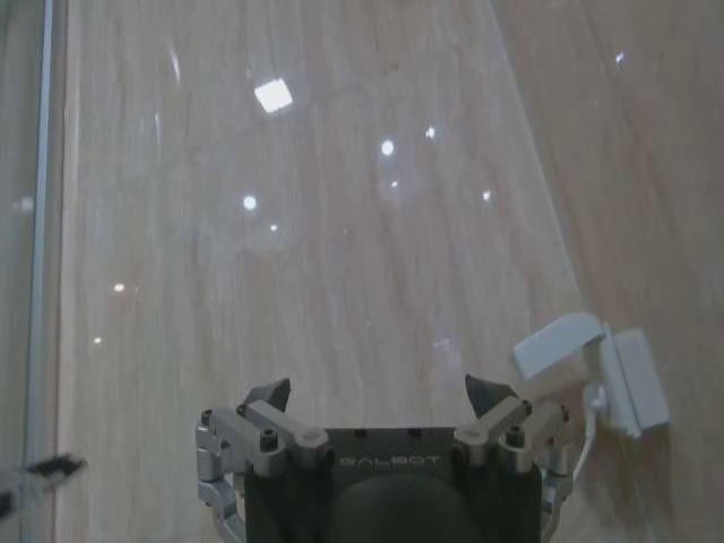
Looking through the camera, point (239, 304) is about 75 centimetres away.
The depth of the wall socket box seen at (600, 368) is 48 centimetres.
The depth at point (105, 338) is 80 centimetres.
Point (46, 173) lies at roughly 89 centimetres from the camera.
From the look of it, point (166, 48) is 93 centimetres from the camera.
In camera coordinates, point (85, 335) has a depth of 81 centimetres.
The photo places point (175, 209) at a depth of 83 centimetres.
